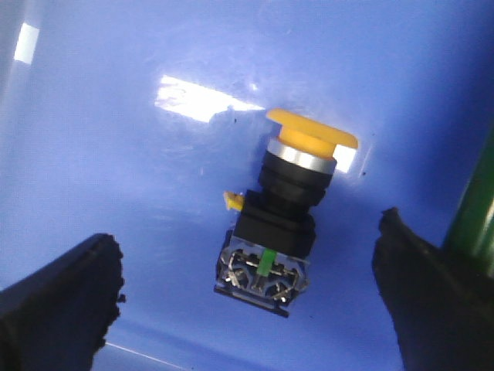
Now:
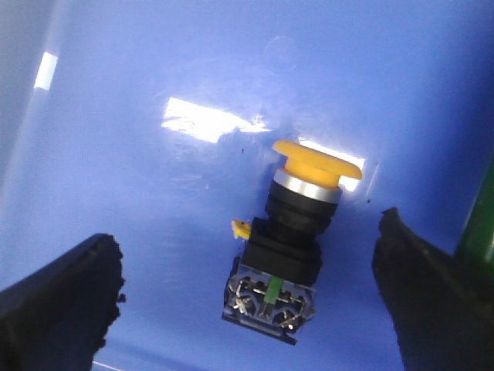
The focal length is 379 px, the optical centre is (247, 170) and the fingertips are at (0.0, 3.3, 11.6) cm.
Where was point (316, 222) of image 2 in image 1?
[310, 194]
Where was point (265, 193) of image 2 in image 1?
[259, 165]
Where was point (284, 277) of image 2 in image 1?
[277, 250]
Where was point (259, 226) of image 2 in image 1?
[252, 198]
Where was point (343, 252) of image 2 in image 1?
[337, 225]
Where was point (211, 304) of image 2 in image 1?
[203, 278]
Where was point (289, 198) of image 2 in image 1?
[283, 168]
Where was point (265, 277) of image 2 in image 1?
[258, 250]
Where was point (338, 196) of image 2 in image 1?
[333, 167]
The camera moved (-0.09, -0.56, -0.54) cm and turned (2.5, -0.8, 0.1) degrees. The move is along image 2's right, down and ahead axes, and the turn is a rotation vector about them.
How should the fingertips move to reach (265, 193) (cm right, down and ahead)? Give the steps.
In image 1: (259, 165)
Lens distortion: small
Corrected for the turn = (259, 165) rotated by (-2.5, 0.8, -0.1) degrees = (264, 182)
Disparity in y = 182 - 193 = -11 px
Pixels from centre = 182 - 170 = 12 px
Depth = (focal length * move down - pixels from centre * move ahead) / disparity = (379 * (-0.56) - 12 * (-0.54)) / (-11) = (-212.24 - (-6.48)) / (-11) = -205.76 / (-11) = 18.7 cm
Right of the camera = (x - centre x) * depth / focal length = (265 - 247) * 18.7 / 379 = 0.9 cm
Down from the camera = (y - centre y) * depth / focal length = (193 - 170) * 18.7 / 379 = 1.1 cm
From the fingertips = (right, down, depth) - fingertips = (0.9, 1.1, 18.7) - (0.0, 3.3, 11.6) = (0.9, -2.2, 7.1) cm
Would the fingertips close on that exact spot? no
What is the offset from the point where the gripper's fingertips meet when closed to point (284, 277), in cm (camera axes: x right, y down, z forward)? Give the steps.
In image 1: (277, 250)
Lens distortion: small, but the shift is too small to rely on once the turn is undone
Depth ~ 16.3 cm
Right of the camera = (x - centre x) * depth / focal length = (284 - 247) * 16.3 / 379 = 1.6 cm
Down from the camera = (y - centre y) * depth / focal length = (277 - 170) * 16.3 / 379 = 4.6 cm
From the fingertips = (right, down, depth) - fingertips = (1.6, 4.6, 16.3) - (0.0, 3.3, 11.6) = (1.6, 1.3, 4.7) cm
Would the fingertips close on that exact spot? no
